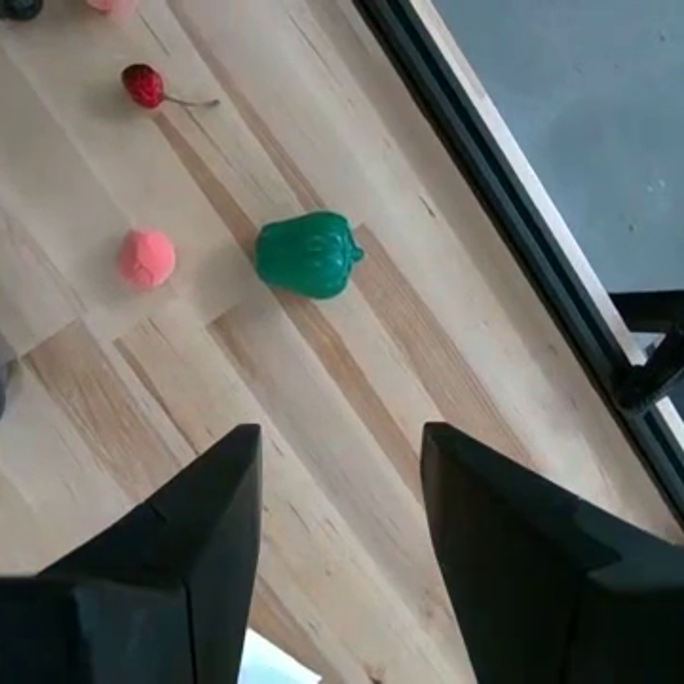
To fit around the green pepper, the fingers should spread 0.058m.
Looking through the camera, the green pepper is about 0.327m away.
